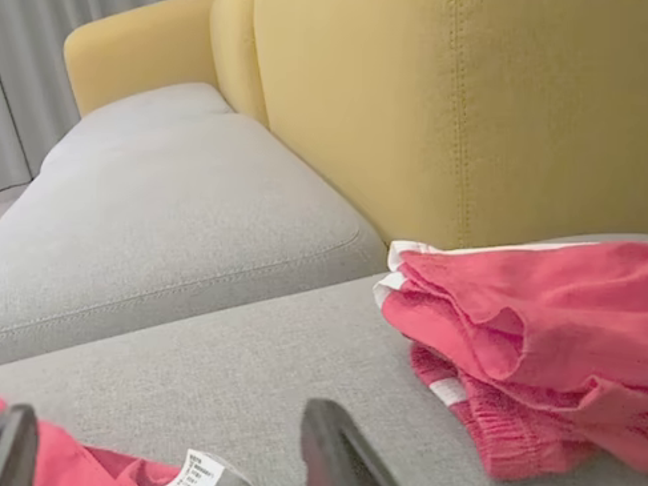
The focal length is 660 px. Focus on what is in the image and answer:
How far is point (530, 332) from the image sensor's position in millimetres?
252

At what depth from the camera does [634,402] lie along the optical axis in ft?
0.824

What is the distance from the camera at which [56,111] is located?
365.9 centimetres

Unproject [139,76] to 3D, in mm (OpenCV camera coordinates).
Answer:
(-786, -713, 2868)

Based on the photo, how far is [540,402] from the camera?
25.4 centimetres

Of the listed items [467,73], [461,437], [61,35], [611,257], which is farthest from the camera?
[61,35]

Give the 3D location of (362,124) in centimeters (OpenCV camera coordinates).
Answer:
(3.9, -13.4, 83.5)

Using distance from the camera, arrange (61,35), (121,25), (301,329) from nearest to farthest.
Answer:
1. (301,329)
2. (121,25)
3. (61,35)

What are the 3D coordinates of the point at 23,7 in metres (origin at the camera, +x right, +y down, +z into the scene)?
(-1.584, -1.269, 3.487)

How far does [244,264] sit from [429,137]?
0.682 ft

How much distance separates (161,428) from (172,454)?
0.027 m

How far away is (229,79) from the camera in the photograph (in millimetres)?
2140

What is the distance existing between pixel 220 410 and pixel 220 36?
2113 millimetres

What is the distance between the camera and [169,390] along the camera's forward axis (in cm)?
36.3

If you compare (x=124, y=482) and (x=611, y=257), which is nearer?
(x=124, y=482)

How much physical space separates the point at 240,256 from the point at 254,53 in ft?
3.715

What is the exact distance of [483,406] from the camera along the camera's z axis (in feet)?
0.888

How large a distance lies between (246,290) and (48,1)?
342.9cm

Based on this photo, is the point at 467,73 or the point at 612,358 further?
the point at 467,73

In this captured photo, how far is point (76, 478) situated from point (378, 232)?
58.8 centimetres

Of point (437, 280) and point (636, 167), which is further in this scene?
point (636, 167)

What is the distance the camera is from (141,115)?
203.7 cm

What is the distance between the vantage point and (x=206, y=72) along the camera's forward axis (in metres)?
2.888
